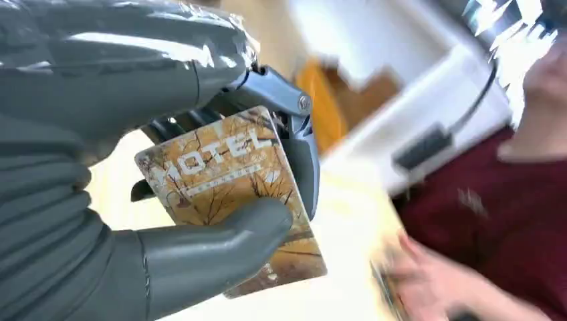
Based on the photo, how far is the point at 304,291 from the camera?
26.2 centimetres

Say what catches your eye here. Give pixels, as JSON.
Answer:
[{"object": "card", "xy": [221, 175]}]
